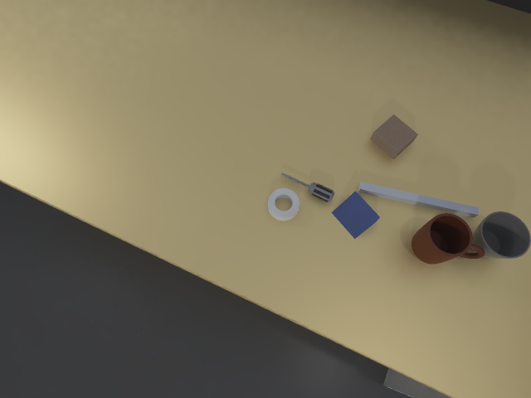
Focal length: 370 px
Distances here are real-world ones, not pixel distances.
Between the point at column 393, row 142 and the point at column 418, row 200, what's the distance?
118 millimeters
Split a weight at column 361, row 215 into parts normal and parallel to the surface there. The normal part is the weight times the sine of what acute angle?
60°
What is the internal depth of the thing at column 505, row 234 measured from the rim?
59 millimeters
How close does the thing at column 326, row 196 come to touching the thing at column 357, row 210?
16 millimeters
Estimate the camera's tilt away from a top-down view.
21°
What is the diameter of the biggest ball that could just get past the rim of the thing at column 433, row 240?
62 millimeters
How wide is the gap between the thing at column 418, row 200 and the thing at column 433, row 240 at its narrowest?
38 millimeters
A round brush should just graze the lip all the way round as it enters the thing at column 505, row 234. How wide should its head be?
74 millimeters
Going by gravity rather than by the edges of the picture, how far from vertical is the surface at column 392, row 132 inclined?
90°
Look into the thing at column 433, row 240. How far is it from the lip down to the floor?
74 millimeters
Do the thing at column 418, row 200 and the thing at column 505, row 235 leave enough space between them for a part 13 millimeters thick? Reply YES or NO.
YES
